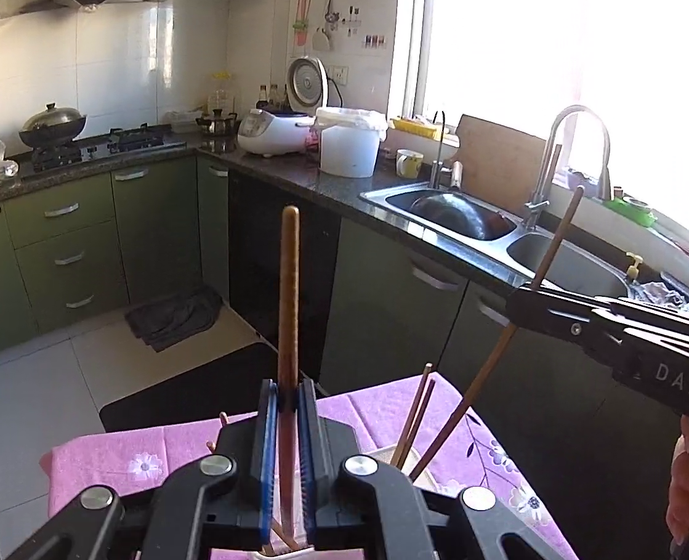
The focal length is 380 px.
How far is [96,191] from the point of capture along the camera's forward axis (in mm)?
1249

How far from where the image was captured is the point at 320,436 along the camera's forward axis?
9.0 cm

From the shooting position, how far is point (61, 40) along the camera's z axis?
1.176 metres

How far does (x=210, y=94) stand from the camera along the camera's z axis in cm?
189.7

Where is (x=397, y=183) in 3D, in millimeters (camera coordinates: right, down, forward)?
(183, -323, 1240)

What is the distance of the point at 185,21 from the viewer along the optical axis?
1.621 m

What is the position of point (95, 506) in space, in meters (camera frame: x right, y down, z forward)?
(-0.049, 0.046, 0.054)

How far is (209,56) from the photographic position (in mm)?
1830

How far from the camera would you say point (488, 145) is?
1198 mm

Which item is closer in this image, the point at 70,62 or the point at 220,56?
the point at 70,62

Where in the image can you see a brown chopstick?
(289, 291)

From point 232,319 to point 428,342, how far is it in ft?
3.659

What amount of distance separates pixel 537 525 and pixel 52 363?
5.820 ft

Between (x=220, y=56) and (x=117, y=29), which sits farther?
(x=220, y=56)

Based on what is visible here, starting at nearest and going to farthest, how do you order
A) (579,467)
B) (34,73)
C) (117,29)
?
1. (579,467)
2. (34,73)
3. (117,29)

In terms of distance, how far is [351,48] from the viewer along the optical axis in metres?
1.446

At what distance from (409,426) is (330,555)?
11.4 centimetres

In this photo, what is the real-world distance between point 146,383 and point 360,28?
1743mm
